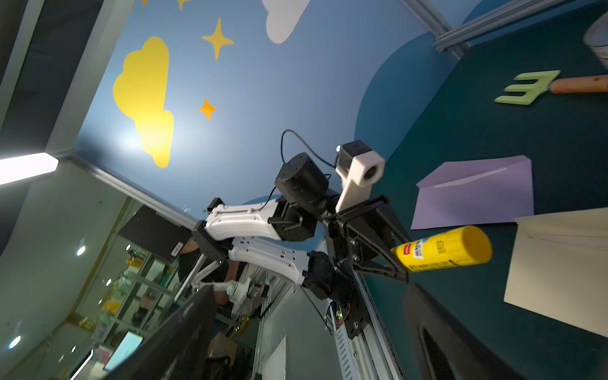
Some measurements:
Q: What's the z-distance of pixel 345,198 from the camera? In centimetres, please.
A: Around 26.9 centimetres.
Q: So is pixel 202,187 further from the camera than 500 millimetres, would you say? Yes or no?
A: Yes.
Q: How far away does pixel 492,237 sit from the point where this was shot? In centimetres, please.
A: Around 34.9 centimetres.
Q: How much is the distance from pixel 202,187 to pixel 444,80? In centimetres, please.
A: Around 91.9 centimetres.
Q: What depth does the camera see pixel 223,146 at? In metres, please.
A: Around 0.735 metres.
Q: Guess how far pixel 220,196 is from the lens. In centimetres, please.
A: Around 77.2 centimetres.
